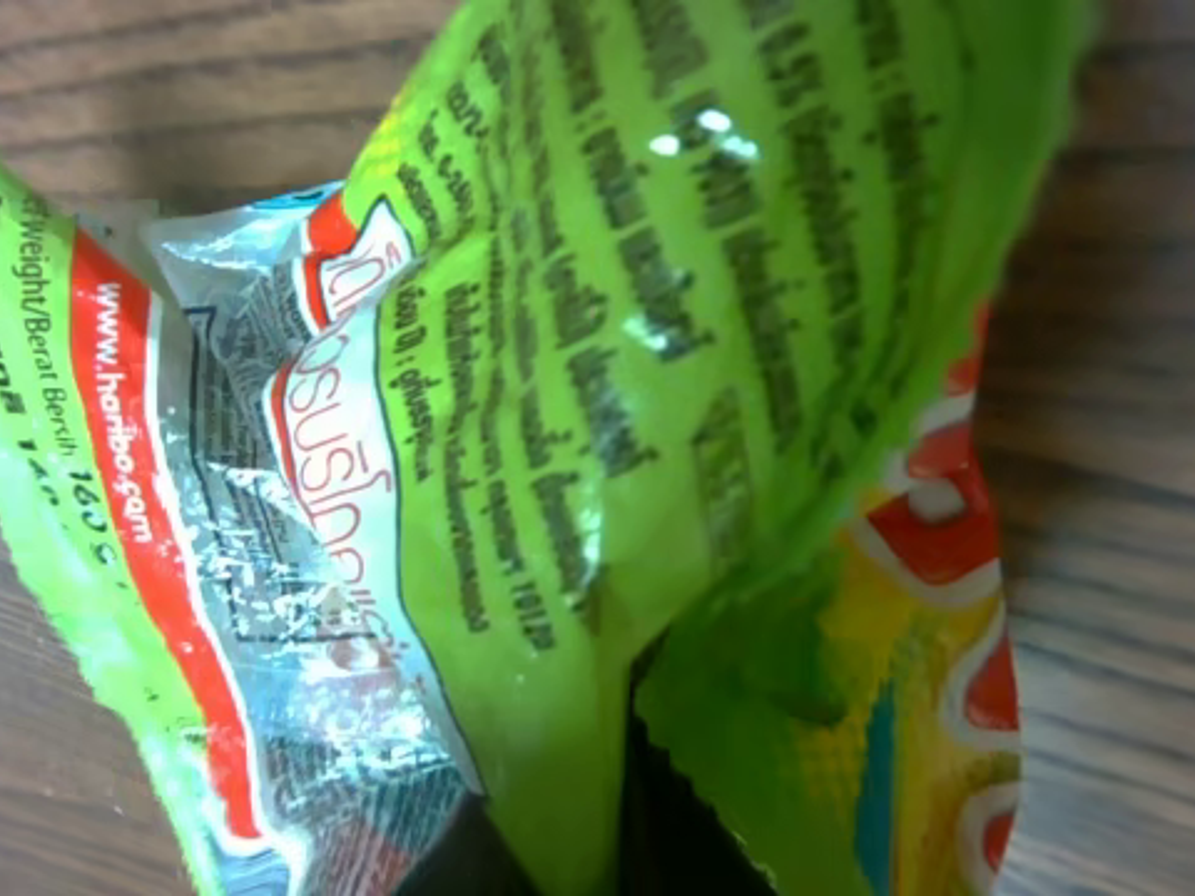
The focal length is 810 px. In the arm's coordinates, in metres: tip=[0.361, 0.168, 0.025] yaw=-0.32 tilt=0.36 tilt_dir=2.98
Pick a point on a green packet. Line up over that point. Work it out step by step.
Green packet: at (476, 426)
Spot straight below the gripper: (657, 584)
Error right in the image ≈ -0.007 m
Error up in the image ≈ 0.043 m
Image right, in the arm's axes = (cos(yaw), sin(yaw)) = (cos(-0.32), sin(-0.32)) = (0.949, -0.315)
Image up, in the arm's axes = (-sin(yaw), cos(yaw)) = (0.315, 0.949)
Move = error right * image right + error up * image up = -0.007 * (0.949, -0.315) + 0.043 * (0.315, 0.949) = (0.007, 0.043) m
New position = tip + move = (0.361, 0.168) + (0.007, 0.043) = (0.368, 0.211) m
Length of the move = sqrt(0.007^2 + 0.043^2) = 0.044 m
Already lined up (within 0.02 m)? 0.044 >= 0.02, so no
